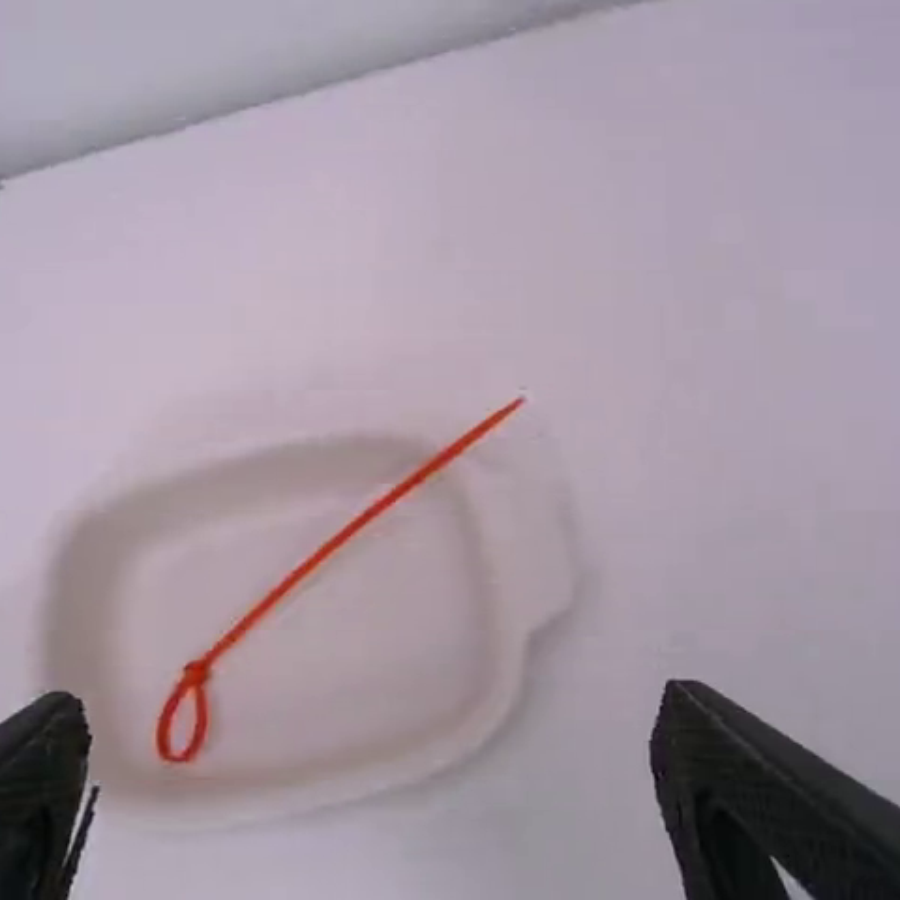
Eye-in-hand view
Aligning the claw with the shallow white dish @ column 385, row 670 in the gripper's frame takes 0.6 centimeters to the right and 13.6 centimeters down.
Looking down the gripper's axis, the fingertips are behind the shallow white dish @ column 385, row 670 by 16.2 centimeters.
